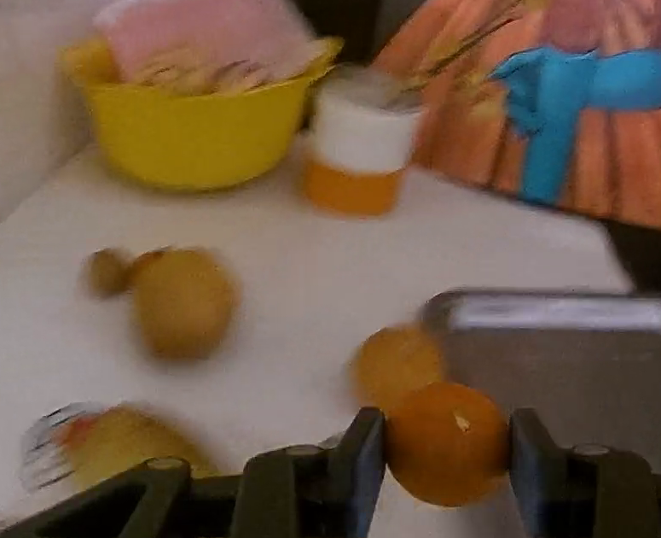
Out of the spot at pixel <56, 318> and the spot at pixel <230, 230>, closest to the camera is the spot at pixel <56, 318>.
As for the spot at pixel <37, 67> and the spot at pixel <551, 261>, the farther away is the spot at pixel <551, 261>.
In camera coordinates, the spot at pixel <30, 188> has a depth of 44.8 centimeters.
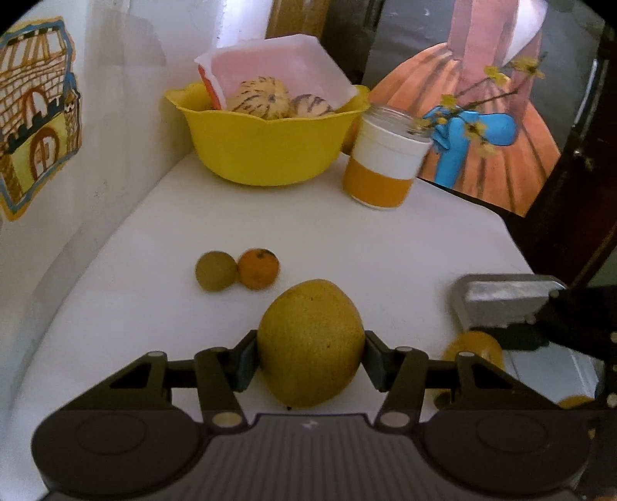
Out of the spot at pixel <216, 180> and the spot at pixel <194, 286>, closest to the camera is the spot at pixel <194, 286>.
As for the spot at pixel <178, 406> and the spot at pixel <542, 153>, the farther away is the spot at pixel <542, 153>.
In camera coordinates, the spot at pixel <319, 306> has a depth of 13.1 centimeters.
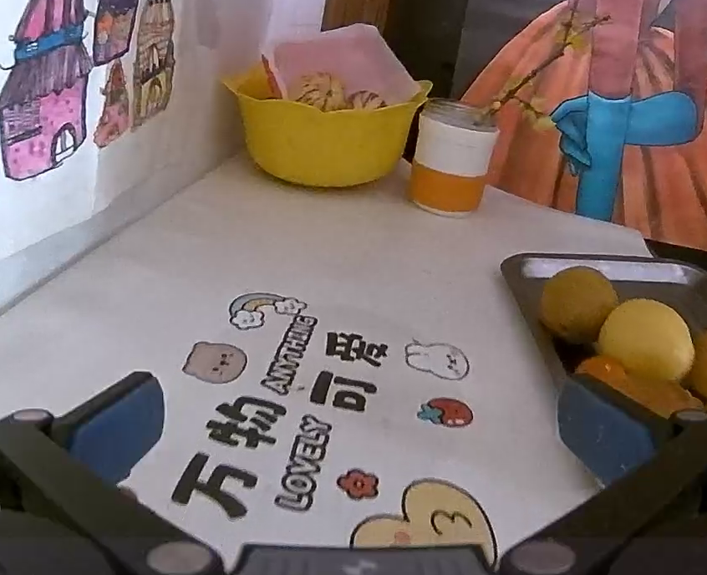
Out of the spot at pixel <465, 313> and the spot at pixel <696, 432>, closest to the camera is the spot at pixel <696, 432>.
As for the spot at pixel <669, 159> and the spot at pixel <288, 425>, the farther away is the spot at pixel <669, 159>.
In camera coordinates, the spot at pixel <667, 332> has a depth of 34.5 centimeters.
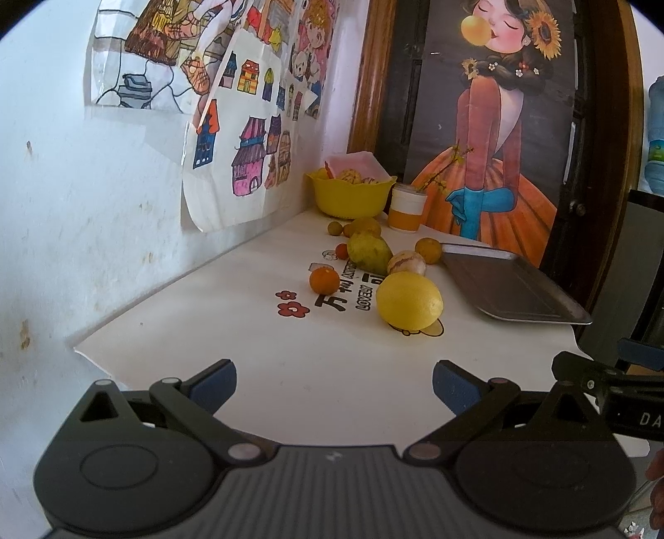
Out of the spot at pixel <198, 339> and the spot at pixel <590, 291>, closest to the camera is the spot at pixel <198, 339>.
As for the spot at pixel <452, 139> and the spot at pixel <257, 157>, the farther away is the spot at pixel <452, 139>.
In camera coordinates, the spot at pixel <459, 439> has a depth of 6.1 centimeters.
